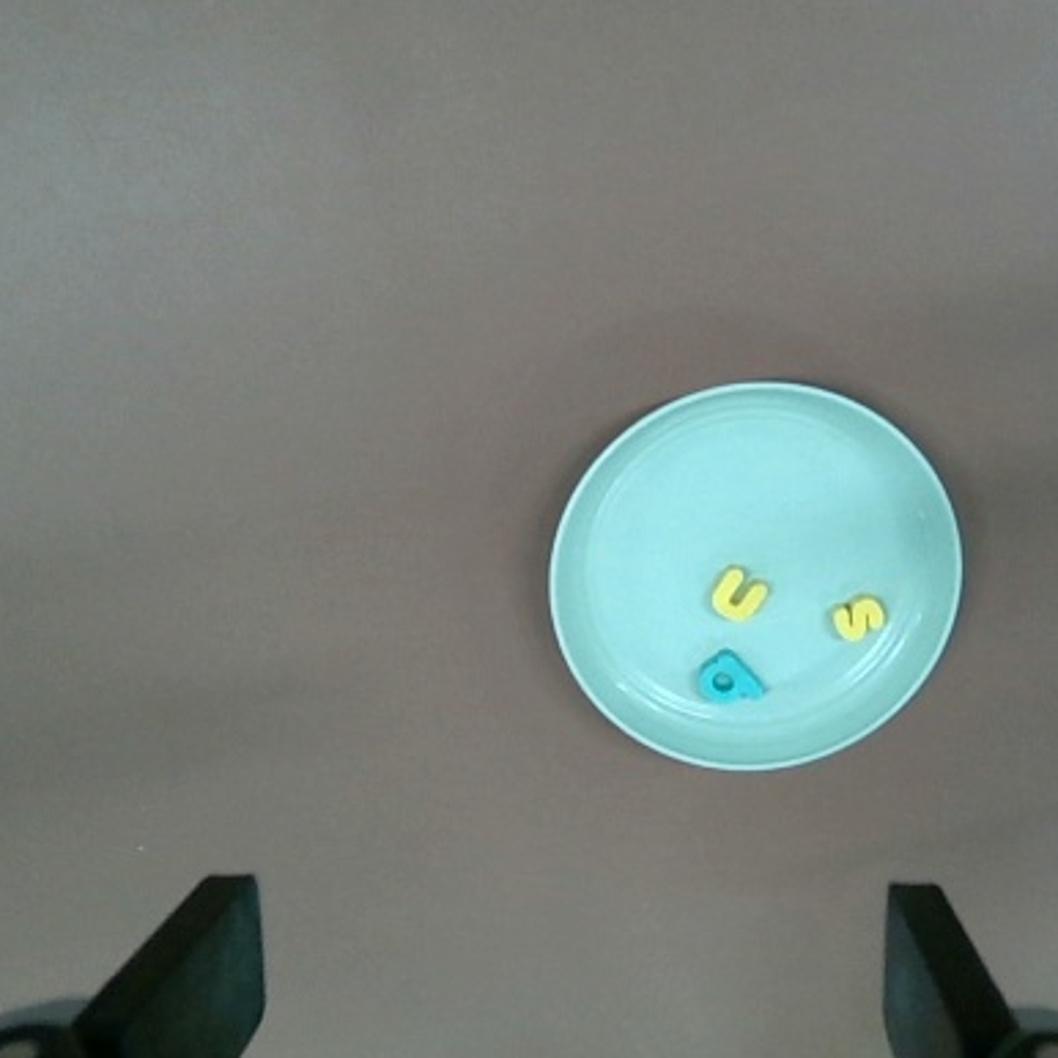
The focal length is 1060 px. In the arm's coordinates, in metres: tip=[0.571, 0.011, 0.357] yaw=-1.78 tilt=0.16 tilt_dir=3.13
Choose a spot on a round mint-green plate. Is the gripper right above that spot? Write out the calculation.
Round mint-green plate: at (623, 489)
Spot straight below the gripper: (599, 451)
Gap right in the image ≈ 0.010 m
Gap up in the image ≈ -0.020 m
Image right, in the arm's axes = (cos(yaw), sin(yaw)) = (cos(-1.78), sin(-1.78)) = (-0.208, -0.978)
Image up, in the arm's axes = (-sin(yaw), cos(yaw)) = (0.978, -0.208)
Move = gap right × image right + gap up × image up = 0.010 × (-0.208, -0.978) + (-0.020) × (0.978, -0.208) = (-0.022, -0.006) m
Target = tip + move = (0.571, 0.011) + (-0.022, -0.006) = (0.549, 0.005) m
Distance to move = √((-0.022)² + (-0.006)²) = 0.023 m
Lined up (within 0.02 m)? 0.023 ≥ 0.02, so no
